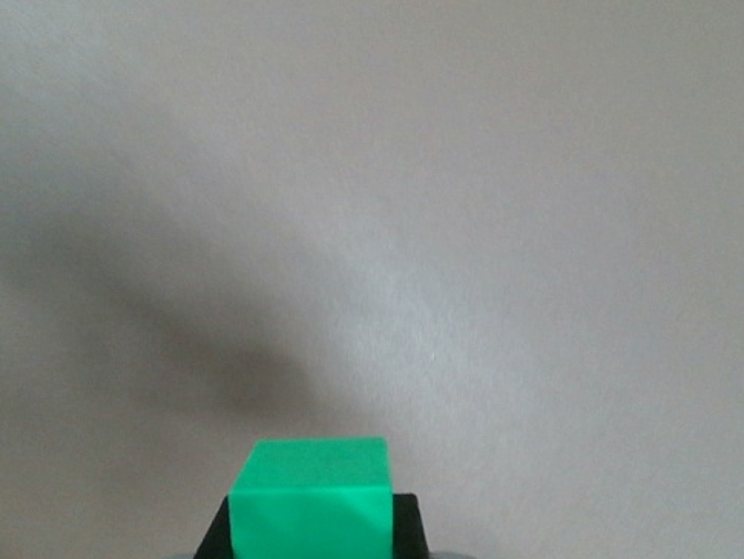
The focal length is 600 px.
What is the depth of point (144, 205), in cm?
23.7
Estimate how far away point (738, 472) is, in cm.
26.0
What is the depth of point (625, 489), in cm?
25.6
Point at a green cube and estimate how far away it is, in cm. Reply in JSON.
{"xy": [313, 545], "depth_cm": 12.9}
